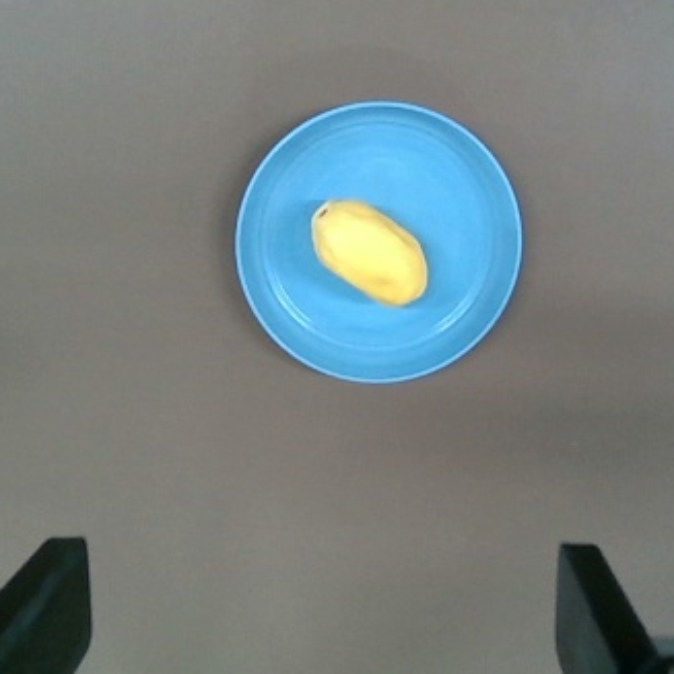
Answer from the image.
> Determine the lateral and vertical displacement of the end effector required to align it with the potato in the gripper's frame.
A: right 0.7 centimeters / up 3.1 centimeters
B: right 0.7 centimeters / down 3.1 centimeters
A: right 0.7 centimeters / up 3.1 centimeters
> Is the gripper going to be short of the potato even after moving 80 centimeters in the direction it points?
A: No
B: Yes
A: No
